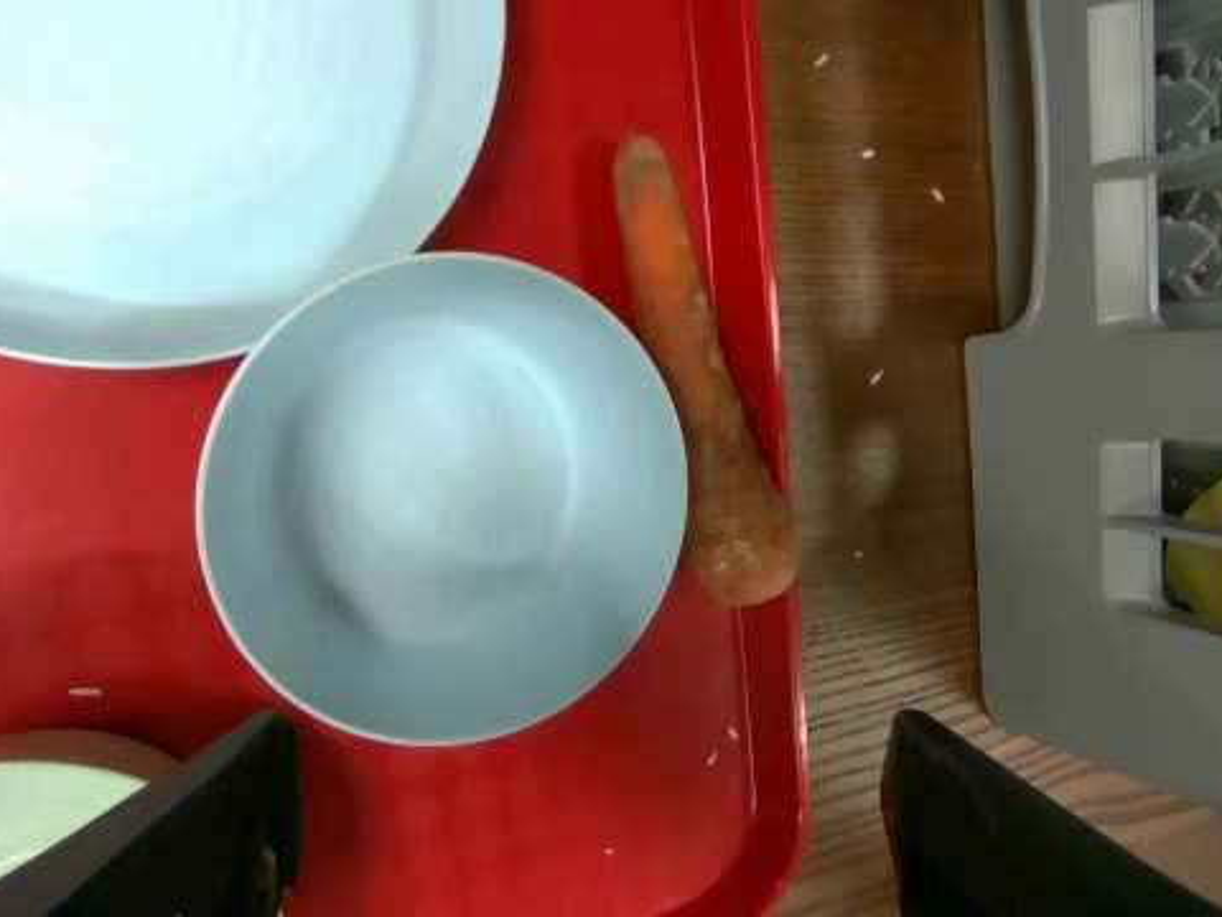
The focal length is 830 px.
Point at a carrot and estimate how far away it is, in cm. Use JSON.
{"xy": [742, 533], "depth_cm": 24.3}
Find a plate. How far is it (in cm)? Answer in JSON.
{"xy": [92, 174], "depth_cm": 20.0}
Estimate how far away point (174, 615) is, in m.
0.219
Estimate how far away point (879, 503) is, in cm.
30.9
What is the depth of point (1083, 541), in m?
0.286
